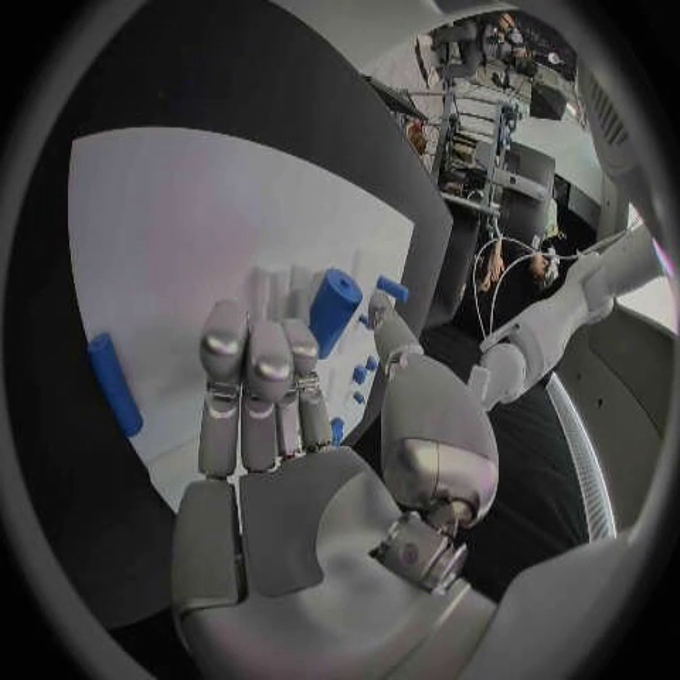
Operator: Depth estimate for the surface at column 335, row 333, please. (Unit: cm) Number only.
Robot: 16.1
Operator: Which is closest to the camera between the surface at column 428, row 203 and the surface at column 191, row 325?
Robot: surface at column 191, row 325
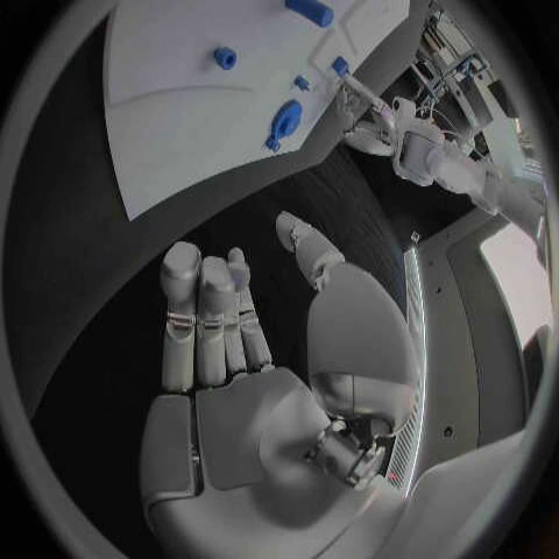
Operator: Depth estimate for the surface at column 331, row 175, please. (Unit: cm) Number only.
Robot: 148.3
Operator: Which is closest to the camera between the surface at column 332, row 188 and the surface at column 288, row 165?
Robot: surface at column 288, row 165
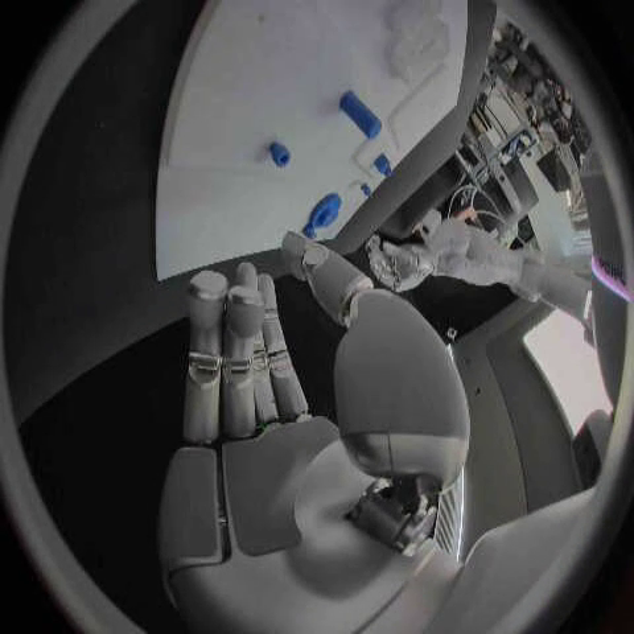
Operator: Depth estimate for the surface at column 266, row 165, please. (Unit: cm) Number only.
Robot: 14.0
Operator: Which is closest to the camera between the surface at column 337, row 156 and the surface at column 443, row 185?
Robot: surface at column 337, row 156
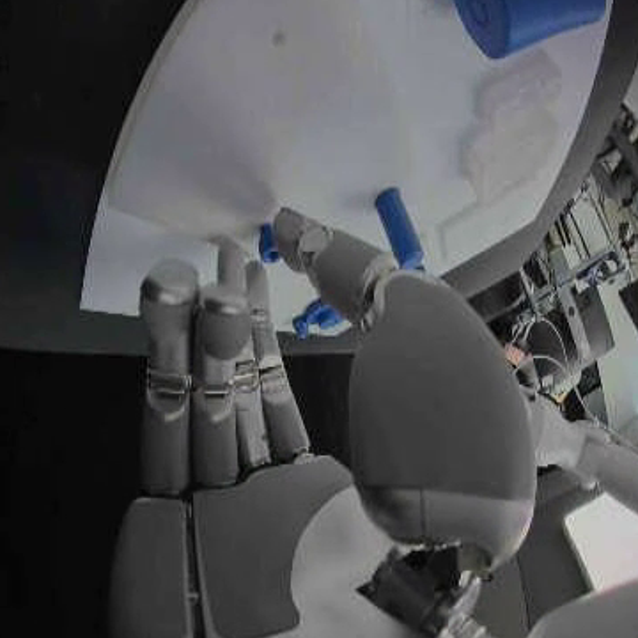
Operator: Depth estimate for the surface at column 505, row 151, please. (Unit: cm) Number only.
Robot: 13.4
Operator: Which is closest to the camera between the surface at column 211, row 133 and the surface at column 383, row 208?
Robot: surface at column 211, row 133
